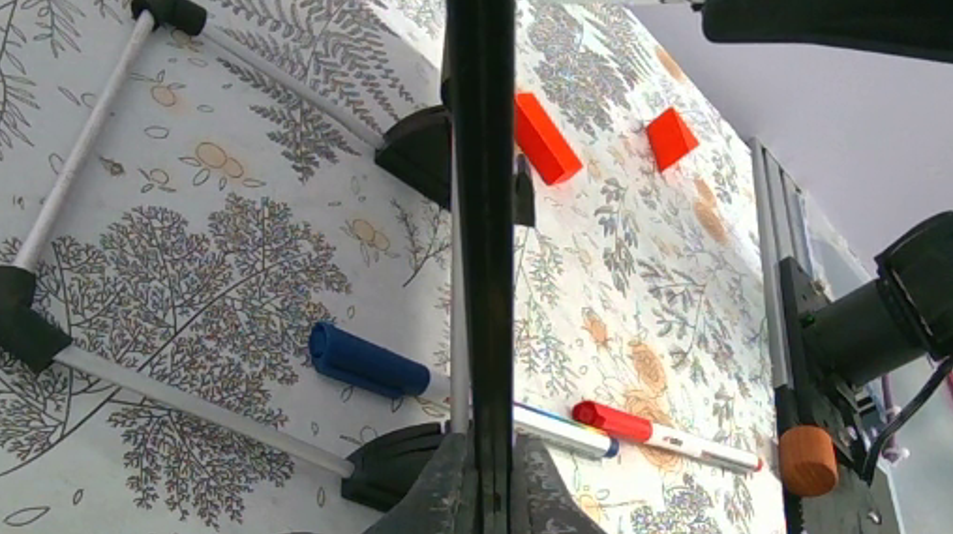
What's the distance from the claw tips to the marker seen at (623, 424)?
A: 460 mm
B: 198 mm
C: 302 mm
B
